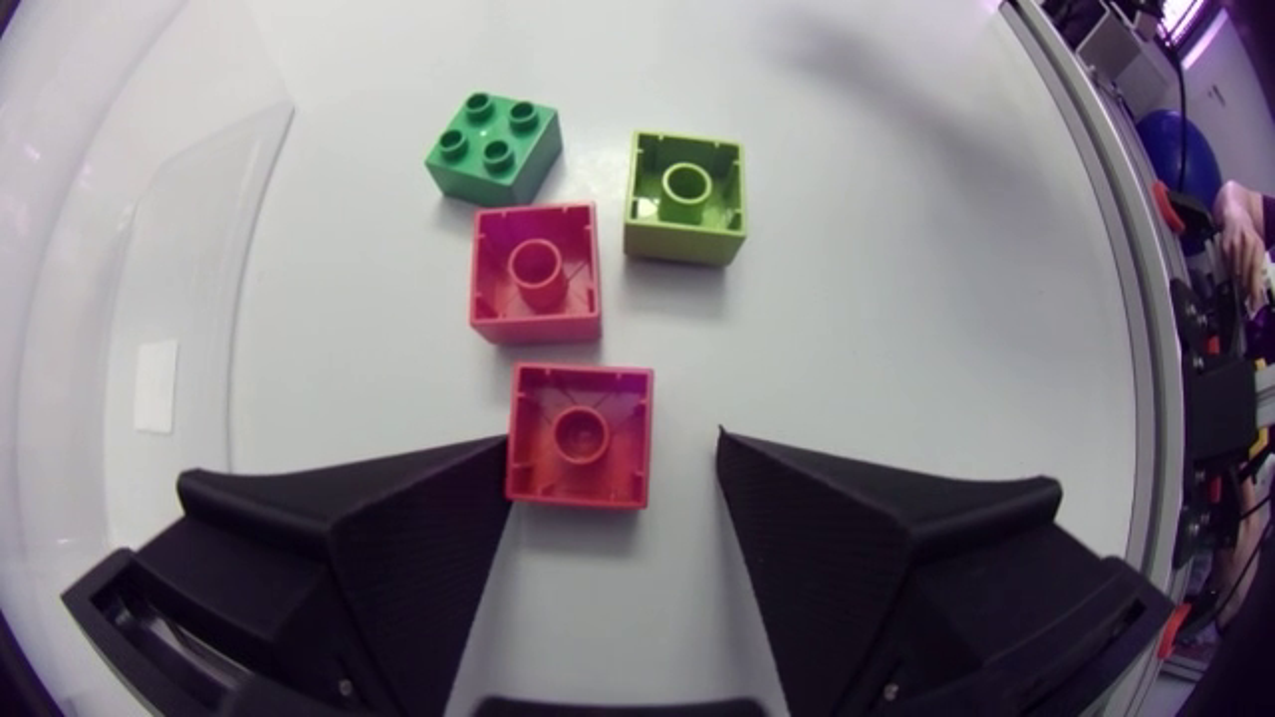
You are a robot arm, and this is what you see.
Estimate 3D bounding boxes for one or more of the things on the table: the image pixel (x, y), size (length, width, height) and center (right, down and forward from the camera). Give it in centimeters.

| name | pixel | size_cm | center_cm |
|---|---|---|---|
| red toy block | [580, 435] | [3.3, 3.3, 2.2] | [-1.4, 2.0, 10.9] |
| red toy block | [534, 269] | [3.4, 3.2, 2.3] | [-2.6, -2.0, 11.7] |
| lime green toy block | [686, 194] | [3.5, 3.2, 2.3] | [1.3, -4.4, 12.3] |

